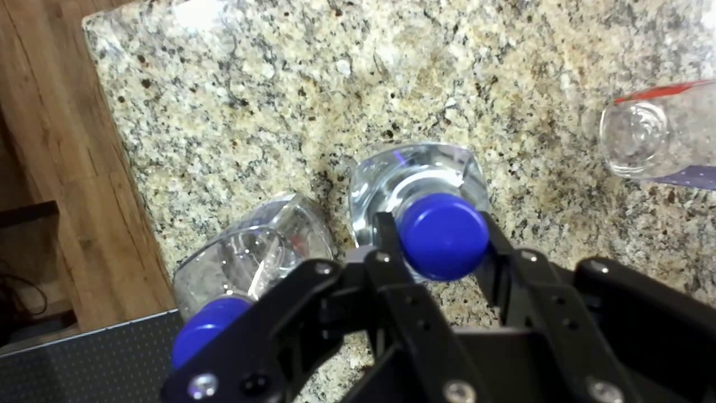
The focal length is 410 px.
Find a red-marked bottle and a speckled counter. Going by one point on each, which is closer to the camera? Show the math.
Red-marked bottle: at (677, 131), depth ≈ 23.4 cm
Speckled counter: at (251, 95), depth ≈ 30.2 cm
Compare the depths: 23.4 < 30.2
Closer to the camera: red-marked bottle
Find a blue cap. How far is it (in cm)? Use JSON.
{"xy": [444, 238], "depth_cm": 14.1}
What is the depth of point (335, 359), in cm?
33.6
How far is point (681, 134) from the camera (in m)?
0.232
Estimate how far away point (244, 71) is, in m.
0.300
